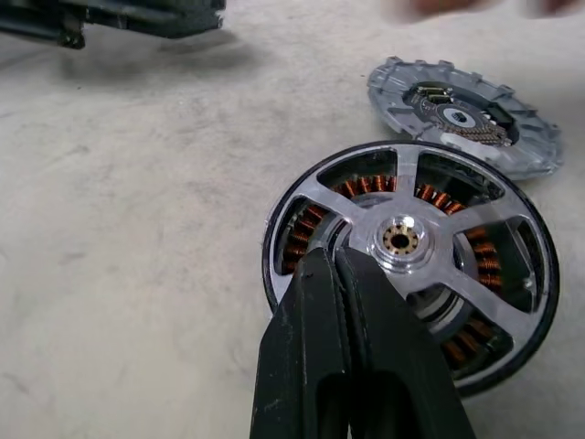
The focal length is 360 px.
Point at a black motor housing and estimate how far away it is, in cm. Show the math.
Location: (274, 239)
Opposite edges: (283, 194), (554, 313)
Apparent size = sqrt((554 - 283)**2 + (313 - 194)**2) = 296 px
Actual size ~ 9.3 cm
Depth = focal length * actual size / apparent size = 360 * 9.3 / 296 = 11.3 cm
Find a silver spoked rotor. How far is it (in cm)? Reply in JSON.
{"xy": [402, 239], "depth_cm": 12.3}
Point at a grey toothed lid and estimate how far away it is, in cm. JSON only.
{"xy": [467, 115], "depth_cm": 16.7}
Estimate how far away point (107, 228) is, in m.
0.159
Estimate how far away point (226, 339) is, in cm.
13.6
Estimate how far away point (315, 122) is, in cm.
18.4
